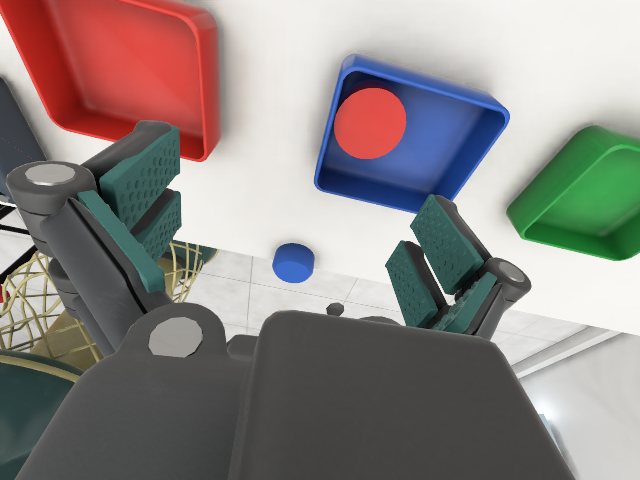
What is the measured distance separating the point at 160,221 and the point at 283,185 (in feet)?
0.515

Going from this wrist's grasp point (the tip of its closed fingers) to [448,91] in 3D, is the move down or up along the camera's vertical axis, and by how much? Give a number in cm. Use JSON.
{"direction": "up", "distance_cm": 7.3}

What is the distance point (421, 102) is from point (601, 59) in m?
0.109

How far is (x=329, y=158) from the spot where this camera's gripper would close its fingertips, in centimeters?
11.2

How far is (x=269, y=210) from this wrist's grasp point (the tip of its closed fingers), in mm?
153

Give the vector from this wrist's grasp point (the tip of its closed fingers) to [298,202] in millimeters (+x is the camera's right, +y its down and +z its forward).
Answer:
(-13, -22, 136)

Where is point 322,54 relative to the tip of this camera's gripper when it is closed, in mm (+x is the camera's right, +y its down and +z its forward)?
(10, -108, 47)

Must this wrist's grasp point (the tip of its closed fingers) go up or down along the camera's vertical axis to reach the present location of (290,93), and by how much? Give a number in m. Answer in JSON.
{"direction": "up", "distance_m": 0.092}

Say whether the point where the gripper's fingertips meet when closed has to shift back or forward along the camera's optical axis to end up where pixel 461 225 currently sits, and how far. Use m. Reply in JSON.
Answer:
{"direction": "back", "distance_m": 0.022}

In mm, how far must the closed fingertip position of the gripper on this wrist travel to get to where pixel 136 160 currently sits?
71

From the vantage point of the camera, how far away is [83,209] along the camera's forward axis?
63 millimetres

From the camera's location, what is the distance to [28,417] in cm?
57.7

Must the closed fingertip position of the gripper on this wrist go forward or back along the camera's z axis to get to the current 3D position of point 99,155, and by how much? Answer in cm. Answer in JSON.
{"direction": "back", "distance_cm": 5.5}

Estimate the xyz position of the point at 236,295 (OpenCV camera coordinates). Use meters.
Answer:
(-0.544, 0.361, 1.783)

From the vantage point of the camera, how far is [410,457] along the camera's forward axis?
2.2cm

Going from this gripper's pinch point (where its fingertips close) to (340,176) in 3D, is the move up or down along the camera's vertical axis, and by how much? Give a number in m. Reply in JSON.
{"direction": "up", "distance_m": 0.039}

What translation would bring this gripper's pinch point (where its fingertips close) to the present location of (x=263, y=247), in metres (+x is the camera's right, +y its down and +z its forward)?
(-0.058, 0.024, 0.186)

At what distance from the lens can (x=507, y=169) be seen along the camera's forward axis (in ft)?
0.754

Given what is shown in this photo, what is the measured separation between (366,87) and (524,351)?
2.546 meters

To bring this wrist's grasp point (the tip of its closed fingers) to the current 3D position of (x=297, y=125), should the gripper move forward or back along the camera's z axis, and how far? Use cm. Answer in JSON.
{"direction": "forward", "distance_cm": 8.2}
